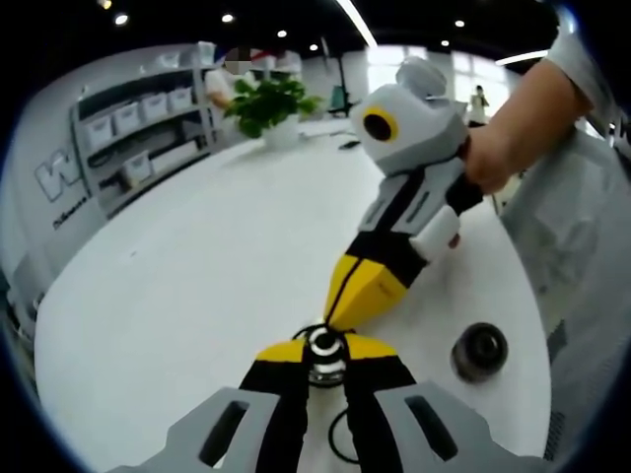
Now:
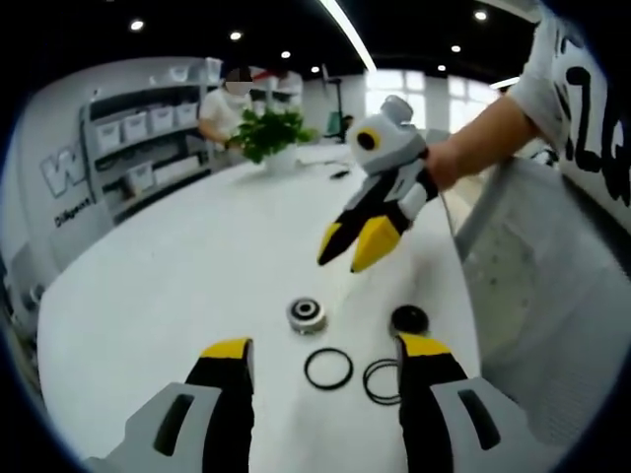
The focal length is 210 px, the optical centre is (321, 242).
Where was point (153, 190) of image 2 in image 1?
[150, 180]
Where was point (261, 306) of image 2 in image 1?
[259, 331]
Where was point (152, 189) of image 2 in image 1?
[150, 179]
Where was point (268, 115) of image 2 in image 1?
[265, 85]
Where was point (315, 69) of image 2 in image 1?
[313, 47]
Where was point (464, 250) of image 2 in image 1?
[514, 234]
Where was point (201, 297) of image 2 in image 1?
[180, 312]
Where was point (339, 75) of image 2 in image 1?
[340, 51]
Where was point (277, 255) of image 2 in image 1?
[280, 248]
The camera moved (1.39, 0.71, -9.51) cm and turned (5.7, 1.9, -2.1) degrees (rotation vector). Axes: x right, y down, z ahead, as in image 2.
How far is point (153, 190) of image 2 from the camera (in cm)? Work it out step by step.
Same point in image 1: (150, 180)
Lens distortion: too large to triangulate
Estimated depth ~ 156.1 cm
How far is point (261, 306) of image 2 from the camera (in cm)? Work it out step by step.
Same point in image 1: (259, 331)
Lens distortion: too large to triangulate
Estimated depth ~ 24.1 cm
